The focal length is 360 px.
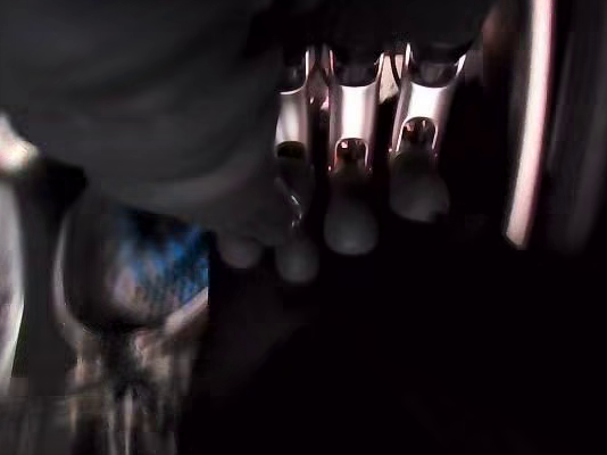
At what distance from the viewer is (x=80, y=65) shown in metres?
0.046

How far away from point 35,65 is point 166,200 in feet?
0.094

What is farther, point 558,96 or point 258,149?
point 558,96

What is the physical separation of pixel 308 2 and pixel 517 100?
64 mm

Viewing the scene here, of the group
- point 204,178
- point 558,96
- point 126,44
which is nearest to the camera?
point 126,44

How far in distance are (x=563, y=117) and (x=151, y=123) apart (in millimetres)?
100

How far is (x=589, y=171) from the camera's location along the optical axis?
3.81 inches

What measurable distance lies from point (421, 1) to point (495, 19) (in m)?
0.034

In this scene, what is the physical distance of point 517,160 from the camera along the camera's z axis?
0.103 metres

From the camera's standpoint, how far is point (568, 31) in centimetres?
8.8

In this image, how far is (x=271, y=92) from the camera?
0.064 metres

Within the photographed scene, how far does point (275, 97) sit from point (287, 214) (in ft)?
0.129

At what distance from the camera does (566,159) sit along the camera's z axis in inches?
3.88

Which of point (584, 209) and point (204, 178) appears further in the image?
point (584, 209)

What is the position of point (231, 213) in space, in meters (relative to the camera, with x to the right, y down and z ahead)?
(-0.015, -0.003, 0.075)

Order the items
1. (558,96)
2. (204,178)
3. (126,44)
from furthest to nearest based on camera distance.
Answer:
(558,96)
(204,178)
(126,44)

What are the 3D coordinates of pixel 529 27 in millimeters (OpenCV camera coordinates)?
(55, -48, 90)

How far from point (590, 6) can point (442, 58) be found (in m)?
0.034

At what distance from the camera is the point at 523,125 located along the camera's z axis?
0.100 metres

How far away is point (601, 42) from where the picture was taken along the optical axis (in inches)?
3.40

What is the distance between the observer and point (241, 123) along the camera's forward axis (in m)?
0.062

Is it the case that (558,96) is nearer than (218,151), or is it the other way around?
(218,151)

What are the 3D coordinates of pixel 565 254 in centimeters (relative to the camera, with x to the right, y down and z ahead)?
(7.4, 0.8, 10.2)
